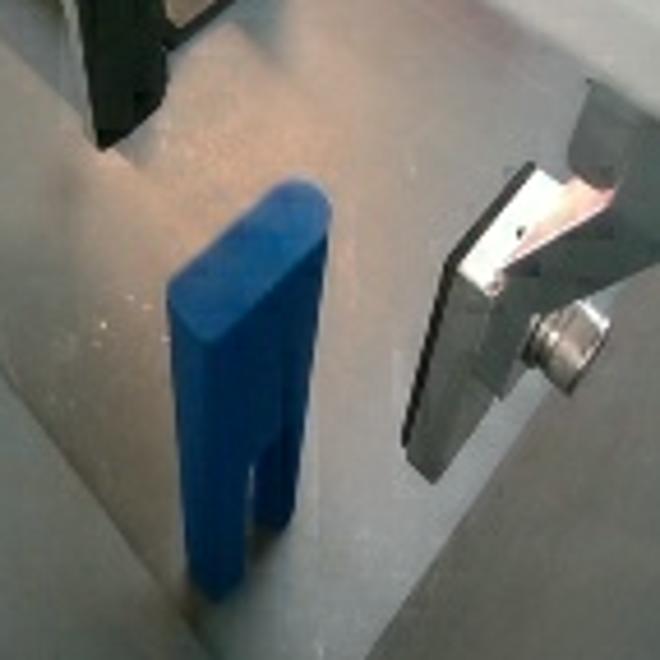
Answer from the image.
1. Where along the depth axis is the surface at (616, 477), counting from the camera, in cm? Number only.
20.5
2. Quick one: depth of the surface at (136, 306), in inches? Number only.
10.5
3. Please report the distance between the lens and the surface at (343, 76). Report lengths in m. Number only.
0.341
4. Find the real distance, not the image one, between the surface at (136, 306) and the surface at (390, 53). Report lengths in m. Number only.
0.161
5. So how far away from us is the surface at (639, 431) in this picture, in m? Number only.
0.214
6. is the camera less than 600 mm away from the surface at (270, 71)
yes
